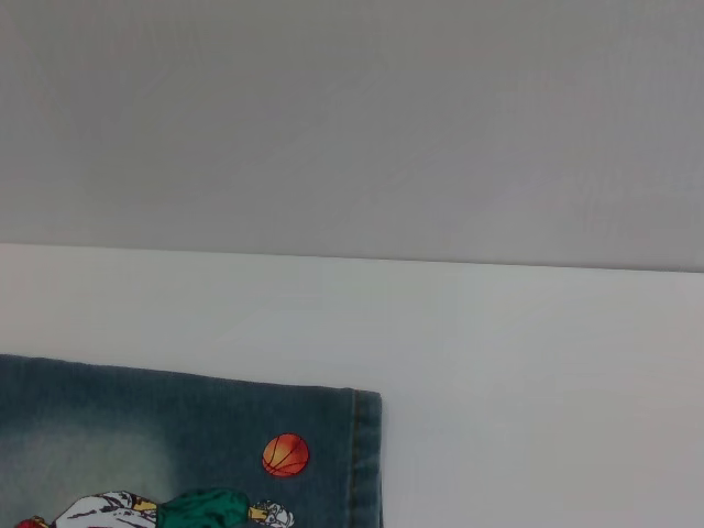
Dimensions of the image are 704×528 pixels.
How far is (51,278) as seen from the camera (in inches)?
20.26

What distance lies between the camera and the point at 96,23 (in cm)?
38.8

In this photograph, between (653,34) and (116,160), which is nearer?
(653,34)

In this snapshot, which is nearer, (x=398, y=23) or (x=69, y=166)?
(x=398, y=23)

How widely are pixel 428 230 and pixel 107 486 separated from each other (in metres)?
0.264

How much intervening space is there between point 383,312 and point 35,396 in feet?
0.747

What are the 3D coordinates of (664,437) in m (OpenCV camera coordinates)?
(0.175, 0.098, 0.384)

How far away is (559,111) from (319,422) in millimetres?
232

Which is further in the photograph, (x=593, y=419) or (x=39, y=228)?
(x=39, y=228)

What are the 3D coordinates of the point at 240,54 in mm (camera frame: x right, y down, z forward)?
(-70, -124, 394)

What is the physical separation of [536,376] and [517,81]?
0.180 metres

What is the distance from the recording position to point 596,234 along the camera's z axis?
1.526 feet

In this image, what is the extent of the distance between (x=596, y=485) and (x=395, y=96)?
249mm

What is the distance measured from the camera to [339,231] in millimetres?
496

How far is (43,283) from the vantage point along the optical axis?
0.512m

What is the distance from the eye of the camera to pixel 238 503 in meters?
0.362

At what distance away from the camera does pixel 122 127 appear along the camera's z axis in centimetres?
44.3

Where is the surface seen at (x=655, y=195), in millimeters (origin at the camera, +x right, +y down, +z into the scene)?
(191, -45, 433)

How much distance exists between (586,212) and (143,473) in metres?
0.322

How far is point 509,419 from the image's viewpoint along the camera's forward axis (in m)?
0.397

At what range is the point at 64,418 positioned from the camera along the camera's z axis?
40.5cm
